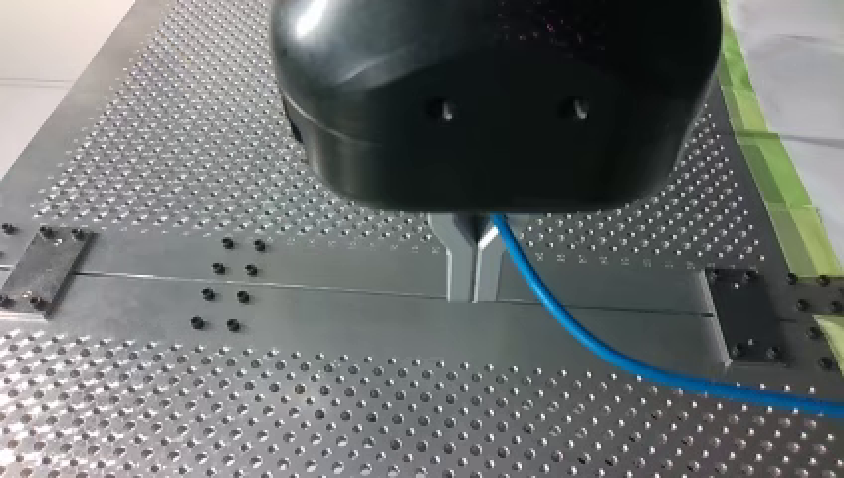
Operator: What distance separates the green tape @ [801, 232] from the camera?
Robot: 60.2 centimetres
